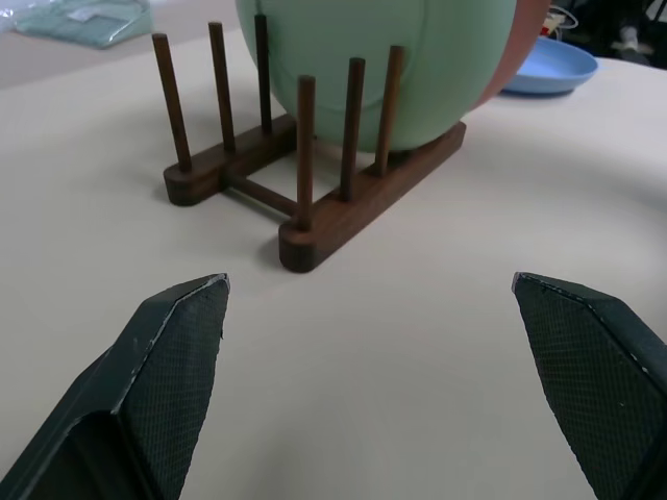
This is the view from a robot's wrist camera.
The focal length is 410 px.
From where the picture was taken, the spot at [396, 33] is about 21.5 cm away.
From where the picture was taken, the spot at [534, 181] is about 30.7 cm away.
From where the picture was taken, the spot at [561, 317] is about 8.3 cm away.
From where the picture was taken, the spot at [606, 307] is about 7.4 cm away.
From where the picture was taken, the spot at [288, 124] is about 31.6 cm away.
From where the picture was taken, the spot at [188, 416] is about 7.5 cm away.
